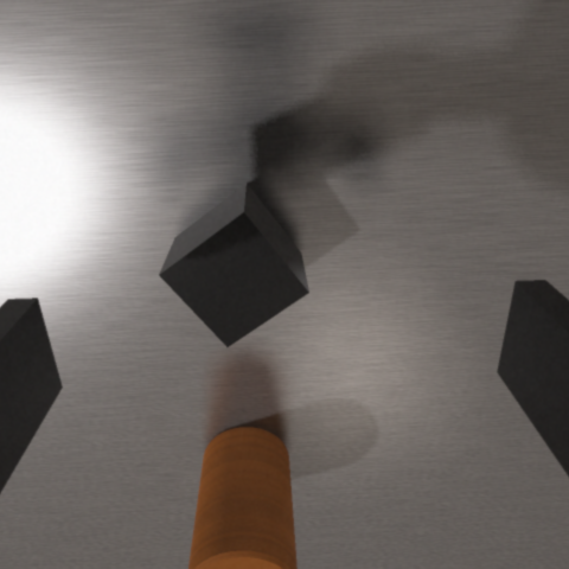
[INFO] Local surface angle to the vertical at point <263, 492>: 0°
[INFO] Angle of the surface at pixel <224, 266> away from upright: 90°
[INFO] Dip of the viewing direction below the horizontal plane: 64°
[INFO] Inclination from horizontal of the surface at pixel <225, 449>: 90°
